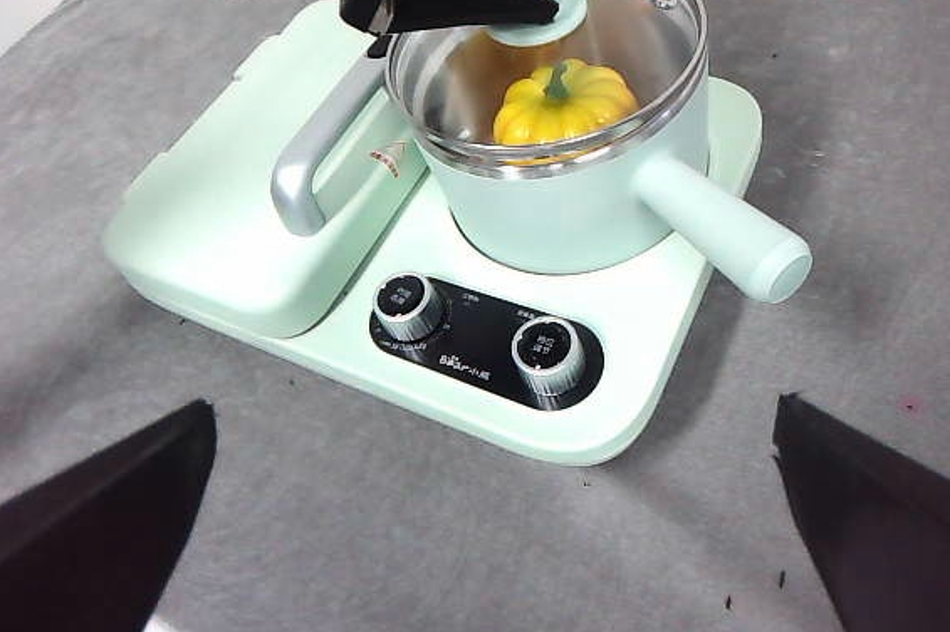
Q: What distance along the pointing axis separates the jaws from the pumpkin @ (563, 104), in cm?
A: 29.0
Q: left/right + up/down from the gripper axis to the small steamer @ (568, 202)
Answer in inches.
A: right: 1.4, down: 1.5
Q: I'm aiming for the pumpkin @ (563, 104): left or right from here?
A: right
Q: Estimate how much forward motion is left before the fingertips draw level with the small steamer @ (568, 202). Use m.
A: 0.234
